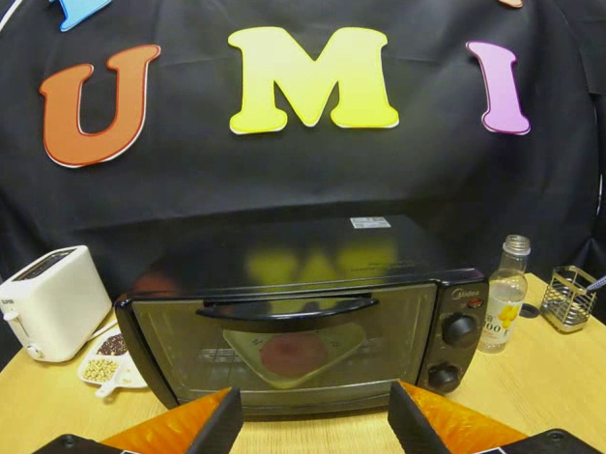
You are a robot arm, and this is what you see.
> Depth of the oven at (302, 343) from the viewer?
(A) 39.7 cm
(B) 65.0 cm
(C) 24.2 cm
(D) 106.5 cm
(C)
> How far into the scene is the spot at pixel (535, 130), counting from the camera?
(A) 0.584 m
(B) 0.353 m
(A)
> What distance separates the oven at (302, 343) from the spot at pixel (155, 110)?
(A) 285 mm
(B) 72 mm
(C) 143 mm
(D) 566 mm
(D)
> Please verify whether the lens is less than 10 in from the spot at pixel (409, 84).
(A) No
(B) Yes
(A)
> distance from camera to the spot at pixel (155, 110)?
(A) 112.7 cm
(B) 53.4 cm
(B)
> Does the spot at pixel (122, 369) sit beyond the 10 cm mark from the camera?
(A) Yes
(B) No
(A)
